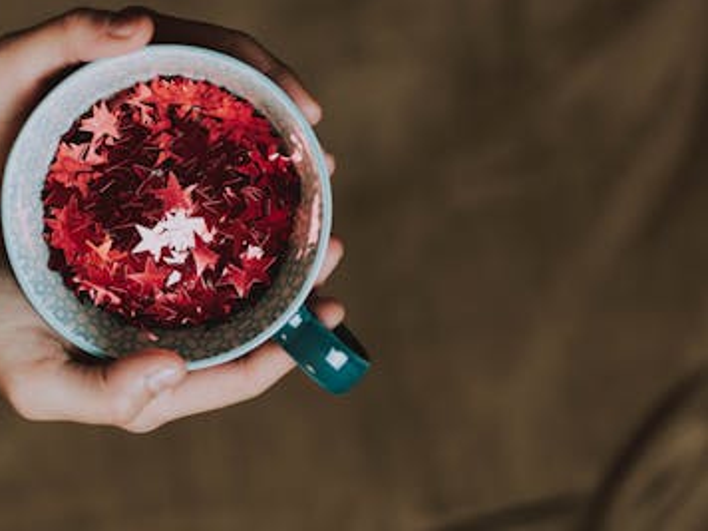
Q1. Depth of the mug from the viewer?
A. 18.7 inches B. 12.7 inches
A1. A

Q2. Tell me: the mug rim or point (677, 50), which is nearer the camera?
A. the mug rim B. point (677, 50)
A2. A

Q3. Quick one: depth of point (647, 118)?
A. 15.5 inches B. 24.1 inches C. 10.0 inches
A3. B

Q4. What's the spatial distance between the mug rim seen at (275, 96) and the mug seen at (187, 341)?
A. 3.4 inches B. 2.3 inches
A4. A

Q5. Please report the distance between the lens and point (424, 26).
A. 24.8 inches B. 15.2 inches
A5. A

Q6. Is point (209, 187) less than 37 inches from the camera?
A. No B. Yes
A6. B

